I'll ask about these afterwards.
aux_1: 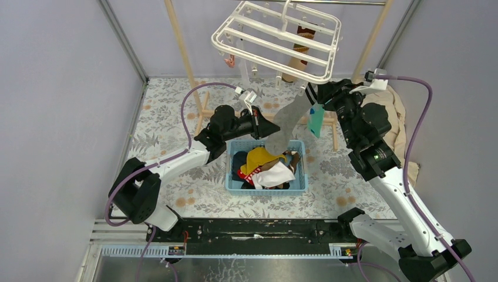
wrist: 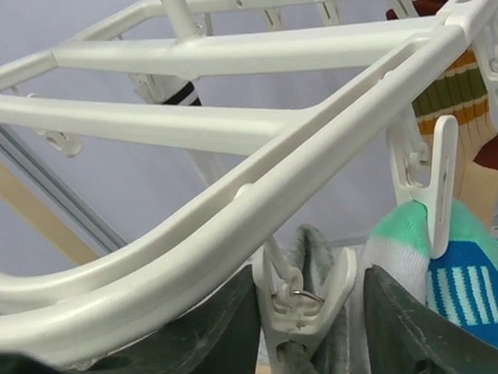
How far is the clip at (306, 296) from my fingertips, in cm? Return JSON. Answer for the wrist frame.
{"value_cm": 1.0}
